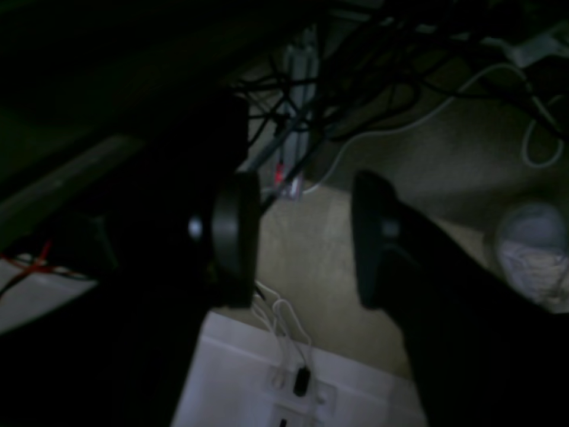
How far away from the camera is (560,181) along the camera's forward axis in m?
0.525

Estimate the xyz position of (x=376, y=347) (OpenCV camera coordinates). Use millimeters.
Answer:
(242, 354, 842)

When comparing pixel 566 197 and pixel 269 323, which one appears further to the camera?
pixel 269 323

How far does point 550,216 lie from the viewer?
1.730 ft

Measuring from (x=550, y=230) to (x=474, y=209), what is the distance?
4.80 inches

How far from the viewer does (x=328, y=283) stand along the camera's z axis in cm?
76.6

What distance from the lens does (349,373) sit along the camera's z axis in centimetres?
83.0

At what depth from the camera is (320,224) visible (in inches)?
26.93

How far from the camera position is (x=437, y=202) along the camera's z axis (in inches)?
23.64

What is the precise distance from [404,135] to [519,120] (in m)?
0.177

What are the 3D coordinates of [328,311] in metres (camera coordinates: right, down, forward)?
(0.113, 0.246, 0.815)

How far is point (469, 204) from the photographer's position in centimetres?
58.6

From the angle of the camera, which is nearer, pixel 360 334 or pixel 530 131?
pixel 530 131

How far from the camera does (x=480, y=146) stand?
0.532 meters

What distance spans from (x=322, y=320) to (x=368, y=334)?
0.406 feet

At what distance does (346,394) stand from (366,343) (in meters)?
0.132

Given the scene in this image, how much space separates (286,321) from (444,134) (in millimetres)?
588

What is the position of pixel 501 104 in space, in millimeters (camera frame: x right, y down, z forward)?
(341, -171, 491)

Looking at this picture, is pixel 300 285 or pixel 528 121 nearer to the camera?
pixel 528 121

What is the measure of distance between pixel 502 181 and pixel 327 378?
1.997 ft

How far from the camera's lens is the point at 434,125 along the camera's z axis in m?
0.533
